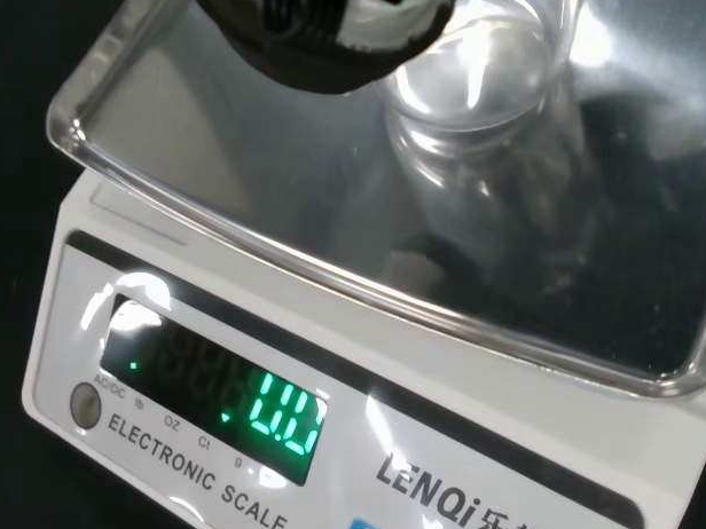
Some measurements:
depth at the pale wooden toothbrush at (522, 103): not in this picture
pan (x, y): (329, 210)
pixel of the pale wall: not visible
the spot at pixel (538, 426) camera range: 155 mm
the spot at pixel (292, 160) camera range: 193 mm
